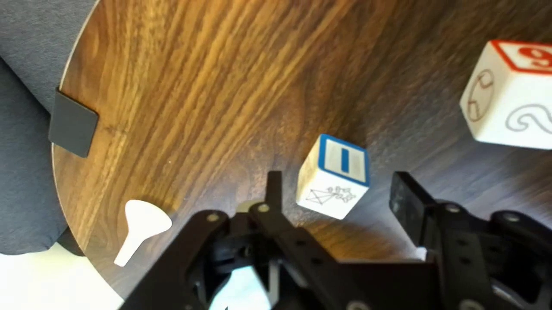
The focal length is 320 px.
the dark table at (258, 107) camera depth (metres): 0.174
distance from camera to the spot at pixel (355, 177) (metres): 0.154
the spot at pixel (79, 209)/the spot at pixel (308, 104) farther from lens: spot at pixel (79, 209)
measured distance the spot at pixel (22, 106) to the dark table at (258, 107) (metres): 1.253
